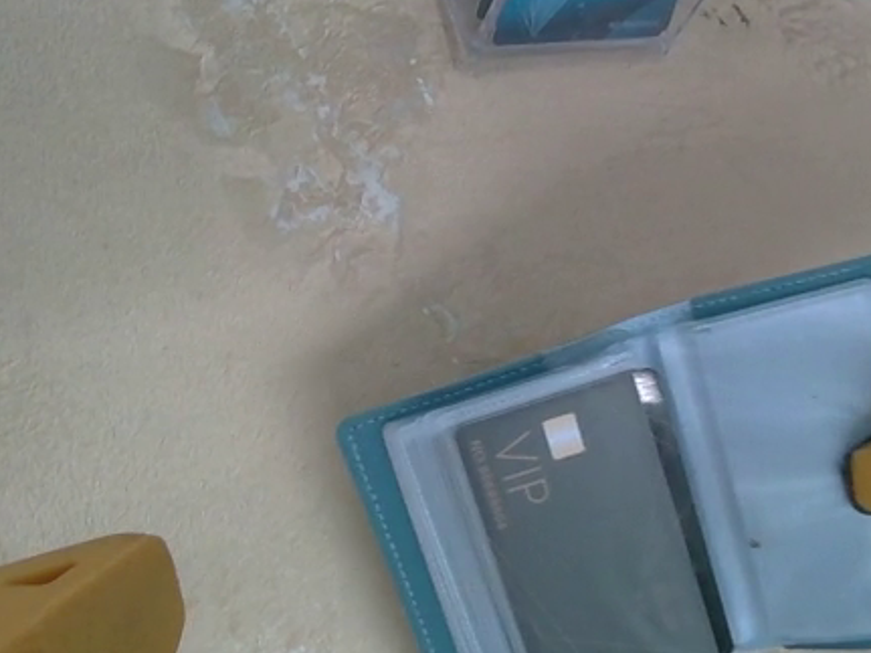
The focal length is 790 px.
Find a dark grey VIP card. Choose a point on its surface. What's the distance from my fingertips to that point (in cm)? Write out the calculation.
Where the fingertips would meet: pixel (560, 559), depth ≈ 9.4 cm
Dark grey VIP card: pixel (576, 478), depth ≈ 20.3 cm
Ahead = object depth − fingertip depth = 20.3 − 9.4 = 10.9 cm
Right of the fingertips ≈ 0.5 cm
Down from the fingertips ≈ 1.9 cm
Distance = √(ahead² + right² + down²) = √(10.9² + 0.5² + 1.9²) = 11.1 cm
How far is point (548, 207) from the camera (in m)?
0.291
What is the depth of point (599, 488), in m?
0.204
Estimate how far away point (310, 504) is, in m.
0.223
